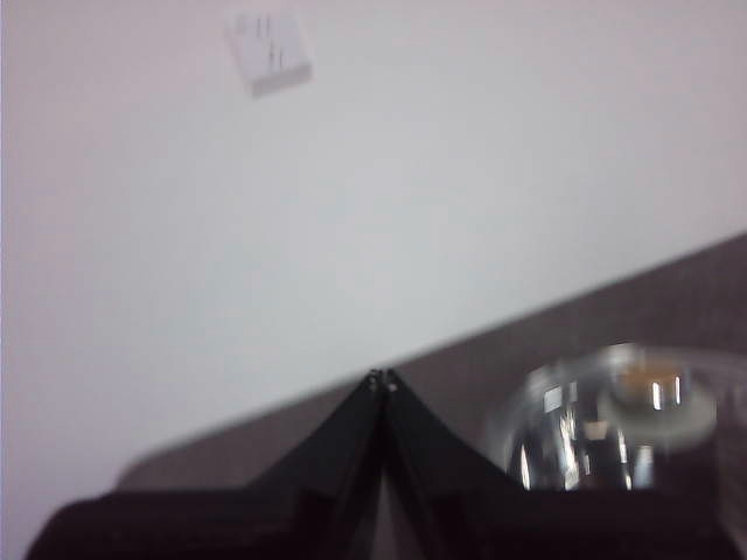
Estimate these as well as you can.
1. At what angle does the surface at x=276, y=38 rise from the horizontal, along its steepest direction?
88 degrees
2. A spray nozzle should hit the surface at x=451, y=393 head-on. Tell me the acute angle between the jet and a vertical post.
0 degrees
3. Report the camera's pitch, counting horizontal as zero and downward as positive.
19 degrees
